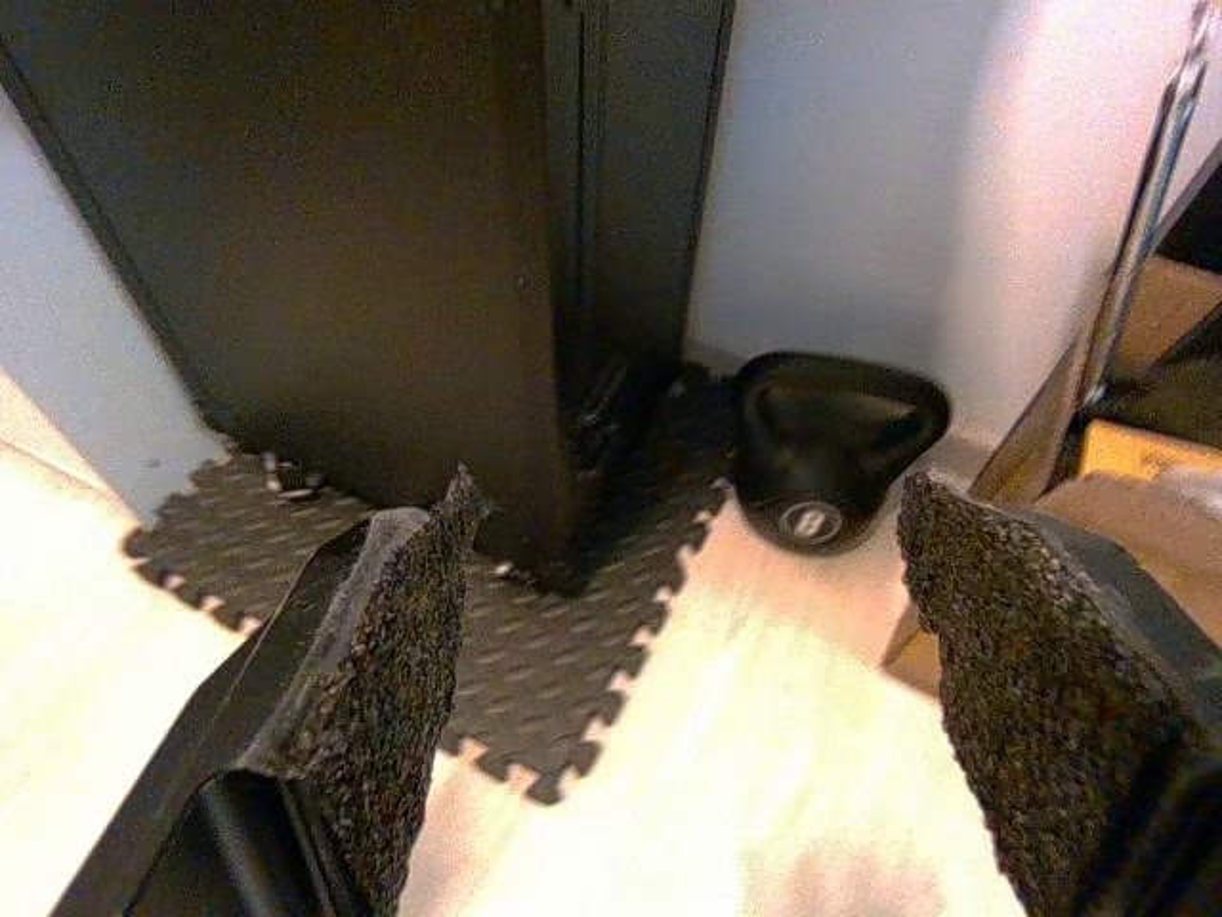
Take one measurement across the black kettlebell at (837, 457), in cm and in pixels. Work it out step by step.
Physical span ≈ 21.8 cm
Opposite edges: (831, 551), (845, 360)
Span in pixels = √((845 − 831)² + (551 − 360)²) = 192 px
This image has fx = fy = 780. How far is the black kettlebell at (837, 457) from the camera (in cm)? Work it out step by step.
Depth = focal length × physical span / span in pixels = 780 × 21.8 / 192 = 88.6 cm
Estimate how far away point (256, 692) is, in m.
0.065
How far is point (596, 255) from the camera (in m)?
0.557
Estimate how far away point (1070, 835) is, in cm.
7.0
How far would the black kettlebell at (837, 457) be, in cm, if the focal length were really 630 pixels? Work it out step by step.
Depth = focal length × physical span / span in pixels = 630 × 21.8 / 192 = 71.5 cm
